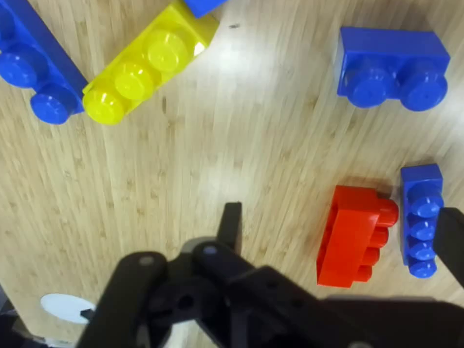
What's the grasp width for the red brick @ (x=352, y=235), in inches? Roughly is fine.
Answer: 2 in
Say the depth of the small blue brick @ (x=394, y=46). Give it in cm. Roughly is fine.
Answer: 22 cm
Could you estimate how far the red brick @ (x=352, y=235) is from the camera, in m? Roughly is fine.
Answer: 0.33 m
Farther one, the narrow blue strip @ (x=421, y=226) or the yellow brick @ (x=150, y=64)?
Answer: the narrow blue strip
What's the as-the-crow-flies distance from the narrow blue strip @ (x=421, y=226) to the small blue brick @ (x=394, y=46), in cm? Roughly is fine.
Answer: 16 cm
